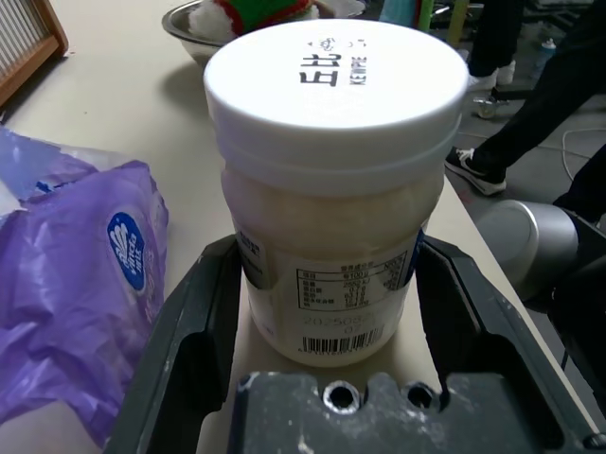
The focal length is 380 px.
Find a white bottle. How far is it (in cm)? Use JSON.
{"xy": [335, 113], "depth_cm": 6.3}
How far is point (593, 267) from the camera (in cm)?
27.5
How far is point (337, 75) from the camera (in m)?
0.073
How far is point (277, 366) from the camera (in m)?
0.121
